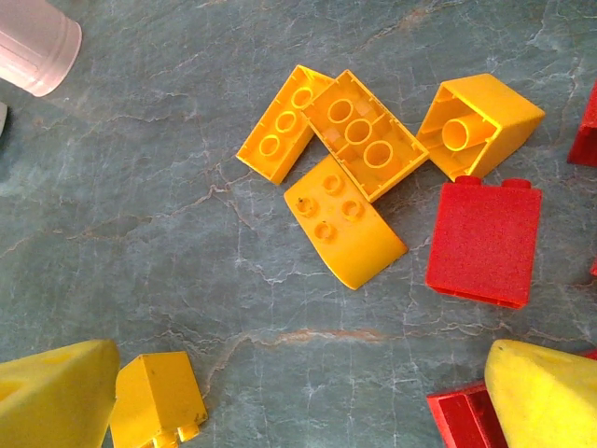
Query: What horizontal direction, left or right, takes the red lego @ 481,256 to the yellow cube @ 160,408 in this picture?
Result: left
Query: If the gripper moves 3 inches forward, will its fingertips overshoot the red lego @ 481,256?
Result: yes
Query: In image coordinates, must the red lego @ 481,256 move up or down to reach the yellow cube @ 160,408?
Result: down
